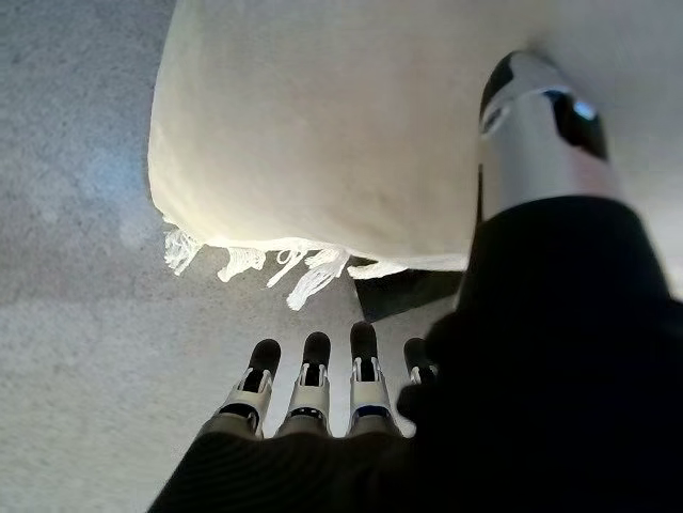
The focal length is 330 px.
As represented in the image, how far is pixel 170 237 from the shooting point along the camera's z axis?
1.008 feet

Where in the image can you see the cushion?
(321,128)

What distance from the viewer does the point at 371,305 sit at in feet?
1.524
